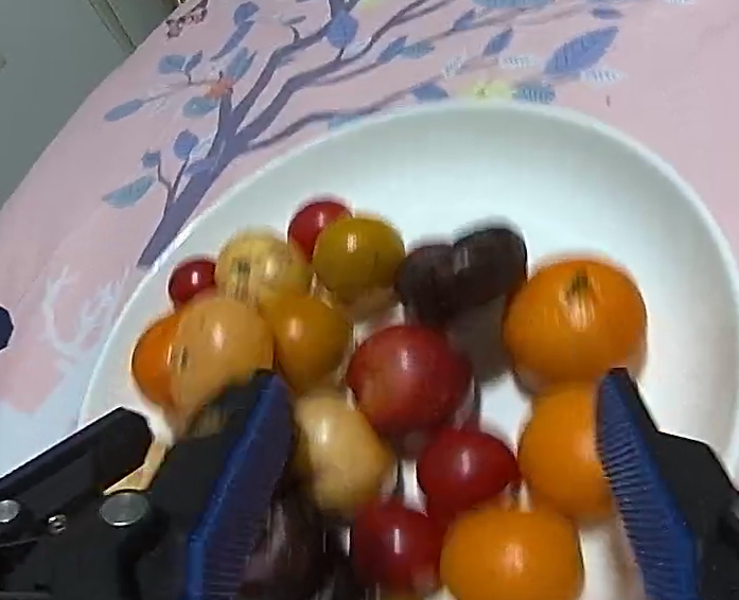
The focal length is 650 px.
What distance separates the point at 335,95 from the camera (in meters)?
0.396

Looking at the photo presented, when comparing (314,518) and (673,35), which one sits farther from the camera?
(673,35)

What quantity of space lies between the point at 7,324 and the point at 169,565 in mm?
191

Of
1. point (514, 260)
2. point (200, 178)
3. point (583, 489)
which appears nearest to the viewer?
point (583, 489)

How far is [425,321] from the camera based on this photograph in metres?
0.205

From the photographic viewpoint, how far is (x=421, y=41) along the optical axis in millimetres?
402

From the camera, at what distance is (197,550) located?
0.079 meters

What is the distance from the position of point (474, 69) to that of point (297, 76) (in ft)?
0.432

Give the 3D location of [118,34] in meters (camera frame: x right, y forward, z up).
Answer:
(-0.644, 1.447, 0.636)

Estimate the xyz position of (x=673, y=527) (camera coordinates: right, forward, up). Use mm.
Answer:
(40, 78, -32)

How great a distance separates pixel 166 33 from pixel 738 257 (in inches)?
23.16

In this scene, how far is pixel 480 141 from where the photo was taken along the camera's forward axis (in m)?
0.273

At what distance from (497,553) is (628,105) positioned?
0.752 feet

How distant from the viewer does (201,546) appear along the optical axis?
8.0 cm

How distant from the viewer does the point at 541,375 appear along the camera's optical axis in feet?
0.627

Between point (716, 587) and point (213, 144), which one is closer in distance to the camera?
point (716, 587)

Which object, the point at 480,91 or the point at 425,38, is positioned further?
the point at 425,38

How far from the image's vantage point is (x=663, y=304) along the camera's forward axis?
7.94 inches

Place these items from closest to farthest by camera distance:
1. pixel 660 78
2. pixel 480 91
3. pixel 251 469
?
pixel 251 469
pixel 660 78
pixel 480 91

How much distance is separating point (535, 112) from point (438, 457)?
0.148 metres

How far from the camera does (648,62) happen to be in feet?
0.991

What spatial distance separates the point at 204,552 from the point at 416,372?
0.397 ft

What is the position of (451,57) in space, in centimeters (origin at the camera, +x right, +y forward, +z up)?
(4.8, 37.6, 14.7)
